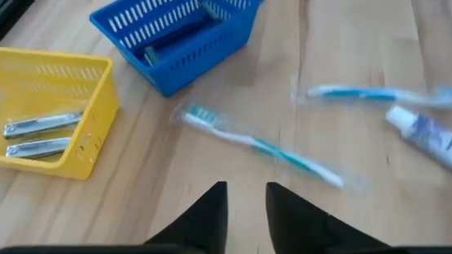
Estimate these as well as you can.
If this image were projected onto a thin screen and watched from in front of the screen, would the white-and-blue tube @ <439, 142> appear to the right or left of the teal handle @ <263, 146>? right
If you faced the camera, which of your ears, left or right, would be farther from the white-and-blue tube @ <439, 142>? right
